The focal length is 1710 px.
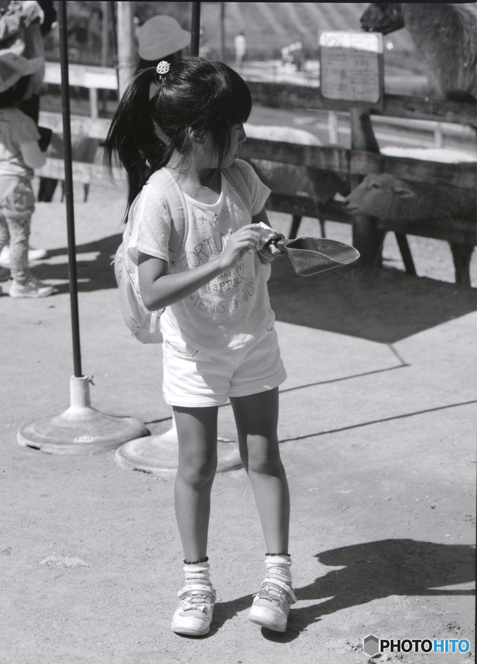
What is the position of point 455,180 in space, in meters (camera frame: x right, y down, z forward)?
(1.70, -1.19, 13.41)

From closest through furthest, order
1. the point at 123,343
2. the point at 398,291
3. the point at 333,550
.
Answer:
the point at 333,550
the point at 123,343
the point at 398,291

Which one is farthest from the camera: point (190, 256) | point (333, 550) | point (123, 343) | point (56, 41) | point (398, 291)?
point (56, 41)

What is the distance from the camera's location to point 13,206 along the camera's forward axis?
11.8 m

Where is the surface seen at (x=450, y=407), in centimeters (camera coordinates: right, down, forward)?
(102, 36, 823)

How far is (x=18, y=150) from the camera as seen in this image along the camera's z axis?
11898 mm

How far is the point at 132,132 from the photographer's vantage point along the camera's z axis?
15.5 feet

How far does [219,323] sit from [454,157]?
35.8 ft

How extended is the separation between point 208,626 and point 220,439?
272 cm

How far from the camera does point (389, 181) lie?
13.6 m

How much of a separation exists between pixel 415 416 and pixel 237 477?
1578mm

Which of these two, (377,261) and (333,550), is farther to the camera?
(377,261)

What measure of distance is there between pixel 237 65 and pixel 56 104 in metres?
29.8

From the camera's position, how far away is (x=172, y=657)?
446 cm

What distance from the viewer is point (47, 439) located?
23.7ft

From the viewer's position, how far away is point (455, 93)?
1507 cm

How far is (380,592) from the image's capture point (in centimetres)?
511

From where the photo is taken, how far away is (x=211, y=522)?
19.6ft

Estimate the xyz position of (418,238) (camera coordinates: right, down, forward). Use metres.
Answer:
(2.07, -1.08, 19.69)

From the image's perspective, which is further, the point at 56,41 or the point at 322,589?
the point at 56,41

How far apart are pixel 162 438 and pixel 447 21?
1001cm

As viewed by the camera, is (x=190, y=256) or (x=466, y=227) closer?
(x=190, y=256)

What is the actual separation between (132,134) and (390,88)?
37.1 metres
